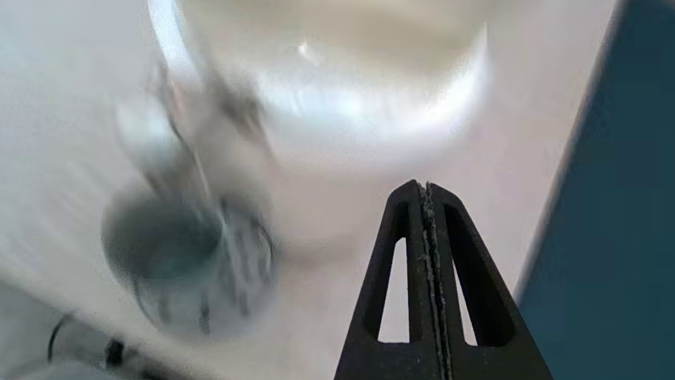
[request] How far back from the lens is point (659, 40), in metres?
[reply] 1.014 metres
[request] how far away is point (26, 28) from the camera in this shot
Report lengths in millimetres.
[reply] 537 millimetres
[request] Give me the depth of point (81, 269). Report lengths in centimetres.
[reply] 45.8 centimetres
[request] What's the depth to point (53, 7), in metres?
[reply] 0.551 metres
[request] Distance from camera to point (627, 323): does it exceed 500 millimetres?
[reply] yes
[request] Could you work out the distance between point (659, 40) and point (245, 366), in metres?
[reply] 1.096 metres
